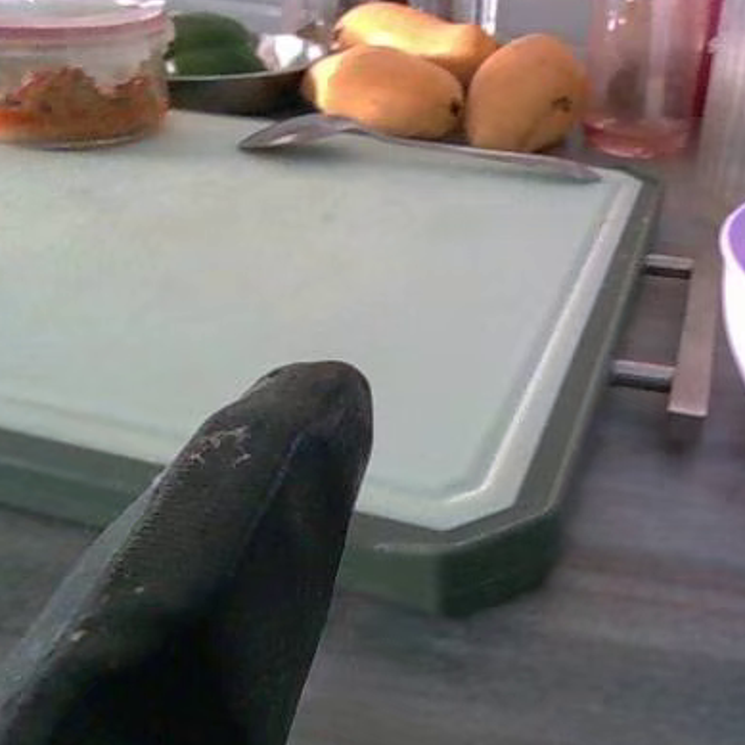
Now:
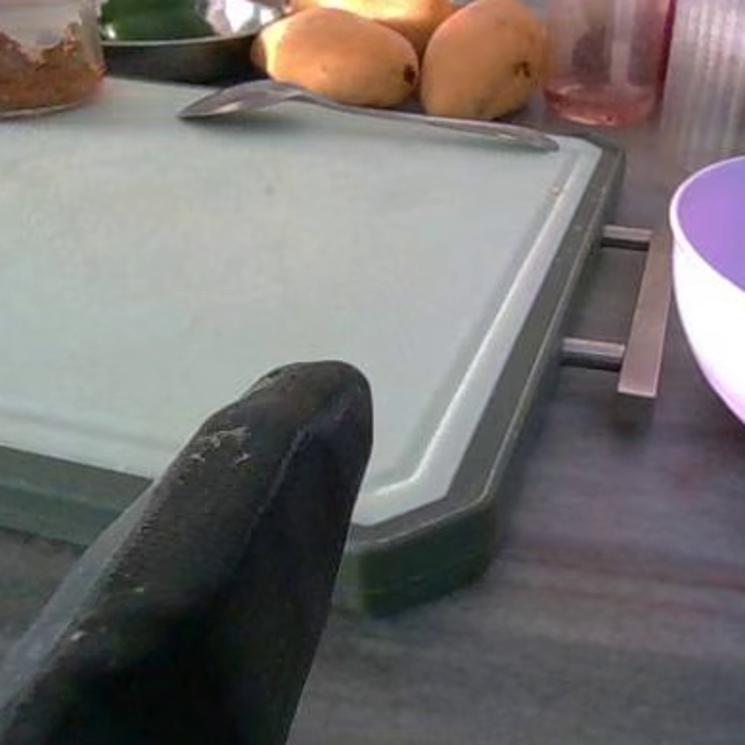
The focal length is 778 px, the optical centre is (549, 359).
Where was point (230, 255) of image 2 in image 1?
[296, 278]
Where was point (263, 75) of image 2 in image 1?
[313, 108]
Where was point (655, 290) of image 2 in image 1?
[699, 315]
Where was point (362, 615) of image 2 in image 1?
[437, 616]
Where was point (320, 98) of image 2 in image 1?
[370, 130]
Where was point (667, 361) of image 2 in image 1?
[716, 382]
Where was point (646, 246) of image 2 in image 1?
[688, 274]
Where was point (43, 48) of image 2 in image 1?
[116, 84]
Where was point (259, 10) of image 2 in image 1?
[307, 46]
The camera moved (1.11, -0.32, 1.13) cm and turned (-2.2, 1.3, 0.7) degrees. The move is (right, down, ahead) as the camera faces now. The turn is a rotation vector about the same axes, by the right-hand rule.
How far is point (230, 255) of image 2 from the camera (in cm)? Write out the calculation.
Match in image 1: (296, 278)
Lens distortion: small
Corrected for the turn = (296, 278) rotated by (2.2, -1.3, -0.7) degrees = (274, 250)
Disparity in x = 274 − 230 = 44 px
Pixels from centre = 274 − 549 = -275 px
Depth = (focal length × move right − pixels from centre × move ahead) ÷ disparity = (778 × 1.11 − (-275) × 1.13) ÷ 44 = (863.58 − (-310.75)) ÷ 44 = 1174.33 ÷ 44 = 26.7 cm
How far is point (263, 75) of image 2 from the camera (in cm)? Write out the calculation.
Match in image 1: (313, 108)
Lens distortion: small
Corrected for the turn = (313, 108) rotated by (2.2, -1.3, -0.7) degrees = (287, 76)
Disparity in x = 287 − 263 = 24 px
Pixels from centre = 287 − 549 = -262 px
Depth = (focal length × move right − pixels from centre × move ahead) ÷ disparity = (778 × 1.11 − (-262) × 1.13) ÷ 24 = (863.58 − (-296.06)) ÷ 24 = 1159.64 ÷ 24 = 48.3 cm
